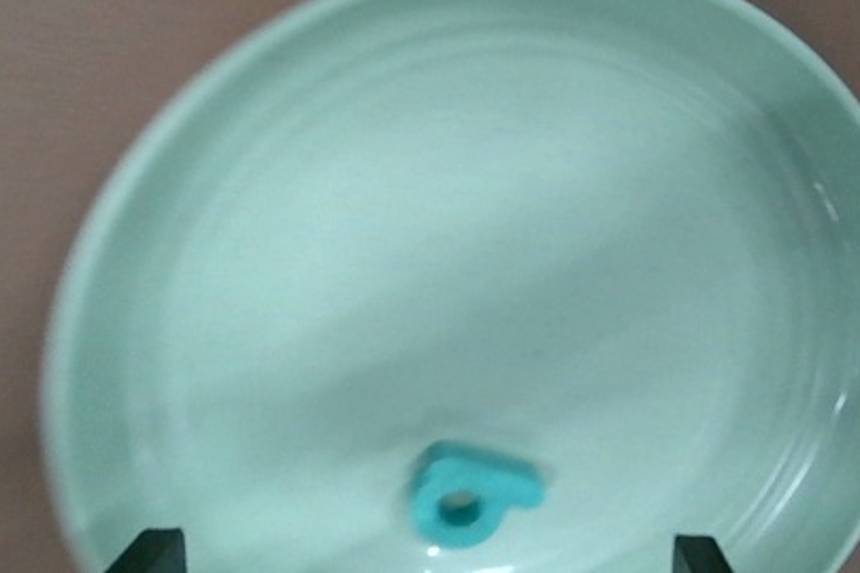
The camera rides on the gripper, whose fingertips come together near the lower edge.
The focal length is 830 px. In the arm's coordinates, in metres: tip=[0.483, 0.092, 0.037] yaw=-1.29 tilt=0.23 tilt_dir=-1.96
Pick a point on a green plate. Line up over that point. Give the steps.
Green plate: at (486, 165)
Spot straight below the gripper: (414, 453)
Error right in the image ≈ 0.019 m
Error up in the image ≈ 0.072 m
Image right, in the arm's axes = (cos(yaw), sin(yaw)) = (cos(-1.29), sin(-1.29)) = (0.277, -0.961)
Image up, in the arm's axes = (-sin(yaw), cos(yaw)) = (0.961, 0.277)
Move = error right × image right + error up × image up = 0.019 × (0.277, -0.961) + 0.072 × (0.961, 0.277) = (0.074, 0.002) m
Target = tip + move = (0.483, 0.092) + (0.074, 0.002) = (0.557, 0.094) m
Distance to move = √(0.074² + 0.002²) = 0.074 m
Lined up already (within 0.02 m)? 0.074 ≥ 0.02, so no
